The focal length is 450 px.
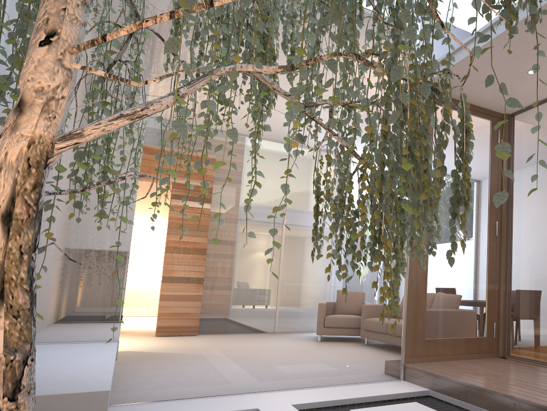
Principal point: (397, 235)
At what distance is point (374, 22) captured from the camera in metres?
0.82

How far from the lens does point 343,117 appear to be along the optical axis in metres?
1.74

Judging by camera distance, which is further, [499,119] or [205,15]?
[499,119]

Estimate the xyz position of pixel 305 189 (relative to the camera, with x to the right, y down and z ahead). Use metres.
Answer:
(-0.74, -0.36, 3.49)

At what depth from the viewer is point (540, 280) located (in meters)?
4.10

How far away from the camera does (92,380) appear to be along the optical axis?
5.52ft

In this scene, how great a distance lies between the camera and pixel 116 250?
9.26 ft

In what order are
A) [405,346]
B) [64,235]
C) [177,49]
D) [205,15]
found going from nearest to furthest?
[177,49], [205,15], [64,235], [405,346]

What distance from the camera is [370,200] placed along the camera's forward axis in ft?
5.08

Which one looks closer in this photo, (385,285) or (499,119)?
(385,285)

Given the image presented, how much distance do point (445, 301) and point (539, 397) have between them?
4.95ft

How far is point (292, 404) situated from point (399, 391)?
2.77 feet

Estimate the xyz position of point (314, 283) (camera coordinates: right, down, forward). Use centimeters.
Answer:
(-65, 37, 347)

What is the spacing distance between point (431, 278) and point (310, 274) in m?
1.14

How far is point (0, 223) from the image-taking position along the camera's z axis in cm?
76

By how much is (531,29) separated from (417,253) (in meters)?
0.64

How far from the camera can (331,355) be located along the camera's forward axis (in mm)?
3499

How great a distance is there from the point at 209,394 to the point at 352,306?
118cm

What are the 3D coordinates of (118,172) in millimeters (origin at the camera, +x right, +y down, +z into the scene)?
(-869, -194, 1380)

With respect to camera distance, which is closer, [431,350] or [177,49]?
[177,49]

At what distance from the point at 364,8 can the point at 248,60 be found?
2.49 m

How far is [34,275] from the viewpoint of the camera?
0.81 meters

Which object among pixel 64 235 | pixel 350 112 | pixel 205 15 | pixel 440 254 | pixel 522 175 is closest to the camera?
pixel 205 15
